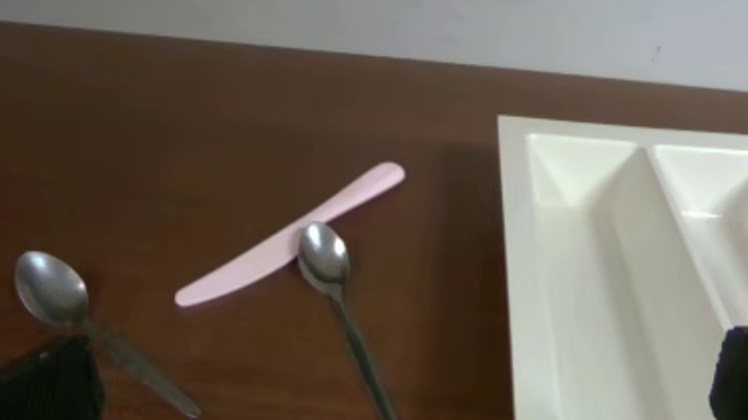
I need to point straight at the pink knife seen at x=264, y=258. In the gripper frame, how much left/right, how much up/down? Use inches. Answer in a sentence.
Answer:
Aligning the claw with the pink knife seen at x=264, y=258 in gripper coordinates takes 3.3 in to the left and 6.0 in down.
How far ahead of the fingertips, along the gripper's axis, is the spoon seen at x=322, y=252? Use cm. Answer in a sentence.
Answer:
Measured along the approach axis, the fingertips are short of the spoon seen at x=322, y=252 by 21.6 cm.
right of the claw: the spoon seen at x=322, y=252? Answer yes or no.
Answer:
No.
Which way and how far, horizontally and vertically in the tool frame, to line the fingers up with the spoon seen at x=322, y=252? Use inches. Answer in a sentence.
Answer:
To center the spoon seen at x=322, y=252 on the tool axis, the gripper moves 1.9 in to the left and 5.4 in down.
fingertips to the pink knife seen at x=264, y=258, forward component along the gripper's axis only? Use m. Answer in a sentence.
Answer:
Measured along the approach axis, the fingertips are short of the pink knife seen at x=264, y=258 by 0.229 m.
